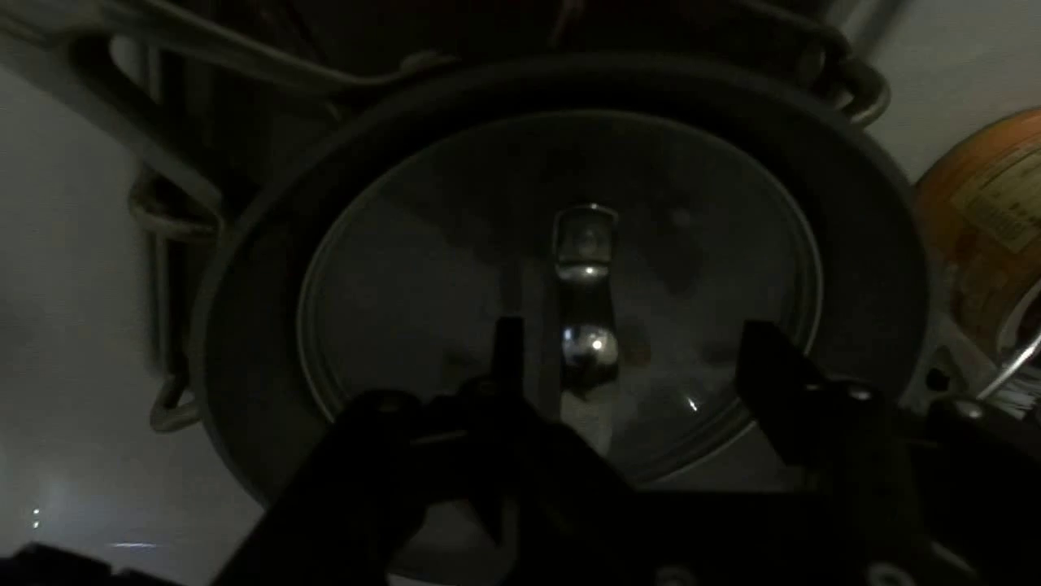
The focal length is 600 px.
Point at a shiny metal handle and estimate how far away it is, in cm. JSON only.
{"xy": [583, 226], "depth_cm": 15.8}
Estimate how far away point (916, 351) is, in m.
0.166
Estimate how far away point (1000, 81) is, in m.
0.205
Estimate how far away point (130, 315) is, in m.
0.236
